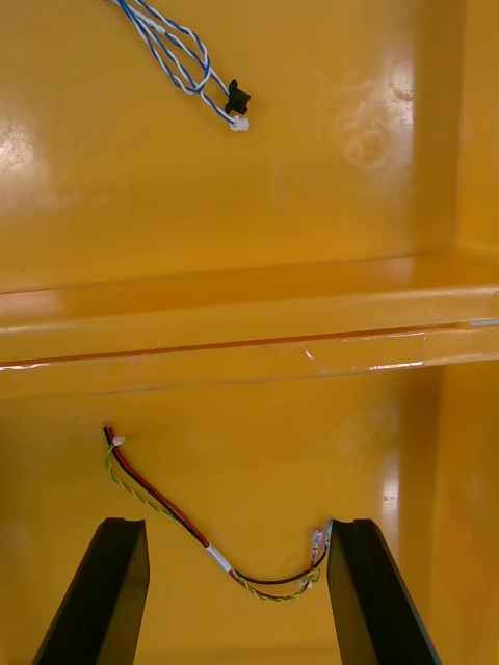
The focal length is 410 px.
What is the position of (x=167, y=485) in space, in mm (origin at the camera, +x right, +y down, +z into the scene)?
(-45, 95, 252)

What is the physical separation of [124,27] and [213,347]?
15.3 cm

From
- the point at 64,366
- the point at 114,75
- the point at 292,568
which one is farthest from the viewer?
the point at 292,568

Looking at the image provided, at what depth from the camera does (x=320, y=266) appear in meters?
0.216

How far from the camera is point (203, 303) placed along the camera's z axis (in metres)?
0.165

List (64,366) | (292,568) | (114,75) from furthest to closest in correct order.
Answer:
(292,568), (114,75), (64,366)

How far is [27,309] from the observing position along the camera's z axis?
0.184 m

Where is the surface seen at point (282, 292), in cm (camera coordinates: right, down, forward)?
(1.7, -1.6, 17.0)

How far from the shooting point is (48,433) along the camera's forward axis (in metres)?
0.242

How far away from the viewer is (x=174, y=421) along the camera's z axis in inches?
9.45

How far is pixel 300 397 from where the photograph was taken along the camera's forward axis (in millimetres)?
237

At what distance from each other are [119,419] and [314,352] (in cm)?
13.3

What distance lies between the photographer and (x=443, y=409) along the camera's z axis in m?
0.239

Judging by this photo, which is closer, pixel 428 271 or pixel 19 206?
pixel 428 271

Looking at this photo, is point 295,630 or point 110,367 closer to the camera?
point 110,367

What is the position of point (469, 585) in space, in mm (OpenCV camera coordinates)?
(135, 149, 239)

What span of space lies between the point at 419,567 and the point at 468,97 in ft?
0.925

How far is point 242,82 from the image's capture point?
0.630 ft

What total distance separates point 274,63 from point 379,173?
7.2 centimetres

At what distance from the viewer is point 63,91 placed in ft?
0.632

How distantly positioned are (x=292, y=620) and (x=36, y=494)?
19.4cm

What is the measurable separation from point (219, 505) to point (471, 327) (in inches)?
7.06
